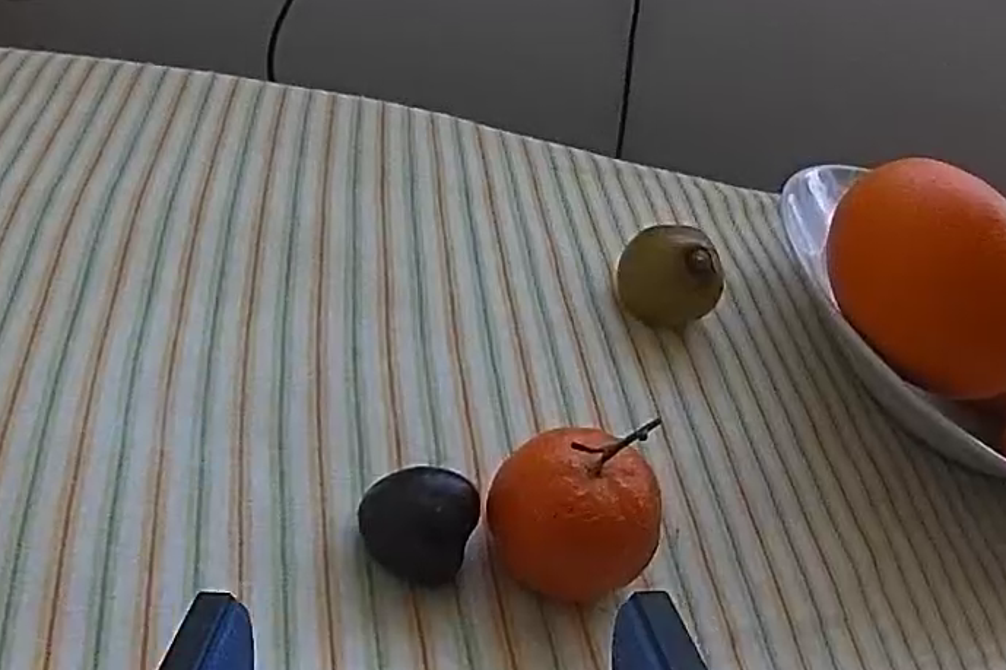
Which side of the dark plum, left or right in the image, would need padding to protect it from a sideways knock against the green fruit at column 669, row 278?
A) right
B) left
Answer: A)
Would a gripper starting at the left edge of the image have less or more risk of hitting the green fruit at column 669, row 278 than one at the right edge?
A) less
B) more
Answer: A)
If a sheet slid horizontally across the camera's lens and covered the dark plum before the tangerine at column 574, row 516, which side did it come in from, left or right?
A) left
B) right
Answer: A)
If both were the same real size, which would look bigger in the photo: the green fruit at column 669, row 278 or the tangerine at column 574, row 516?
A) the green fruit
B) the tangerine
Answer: B)
